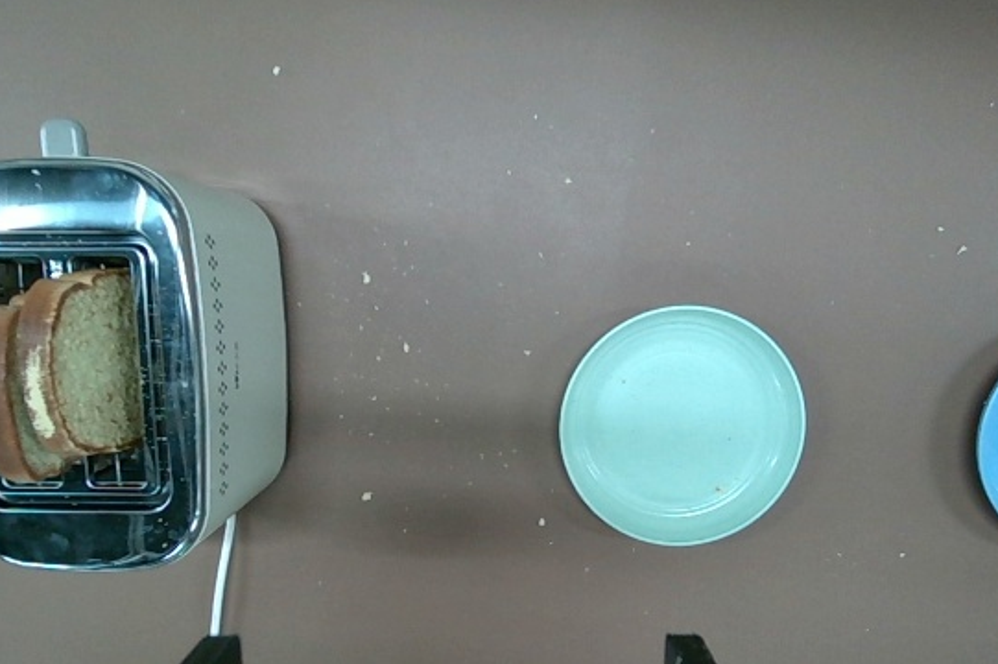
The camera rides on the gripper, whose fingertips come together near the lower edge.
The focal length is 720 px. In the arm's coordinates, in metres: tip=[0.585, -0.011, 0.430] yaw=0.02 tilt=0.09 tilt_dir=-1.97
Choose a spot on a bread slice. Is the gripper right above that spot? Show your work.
Bread slice: at (78, 332)
Where the gripper would land: (507, 365)
Error right in the picture ~ -0.230 m
Error up in the picture ~ 0.052 m
Picture right, in the arm's axes = (cos(yaw), sin(yaw)) = (cos(0.02), sin(0.02)) = (1.000, 0.020)
Picture up, in the arm's axes = (-sin(yaw), cos(yaw)) = (-0.020, 1.000)
Move = error right * picture right + error up * picture up = -0.230 * (1.000, 0.020) + 0.052 * (-0.020, 1.000) = (-0.231, 0.047) m
New position = tip + move = (0.585, -0.011) + (-0.231, 0.047) = (0.354, 0.036) m
Distance to move = sqrt((-0.231)**2 + 0.047**2) = 0.236 m
Lined up (within 0.02 m)? 0.236 >= 0.02, so no
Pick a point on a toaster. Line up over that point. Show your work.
Toaster: at (21, 222)
Where the gripper would land: (507, 365)
Error right in the picture ~ -0.272 m
Error up in the picture ~ 0.113 m
Picture right, in the arm's axes = (cos(yaw), sin(yaw)) = (cos(0.02), sin(0.02)) = (1.000, 0.020)
Picture up, in the arm's axes = (-sin(yaw), cos(yaw)) = (-0.020, 1.000)
Move = error right * picture right + error up * picture up = -0.272 * (1.000, 0.020) + 0.113 * (-0.020, 1.000) = (-0.274, 0.108) m
New position = tip + move = (0.585, -0.011) + (-0.274, 0.108) = (0.311, 0.097) m
Distance to move = sqrt((-0.274)**2 + 0.108**2) = 0.295 m
Lined up before moving (within 0.02 m)? 0.295 >= 0.02, so no
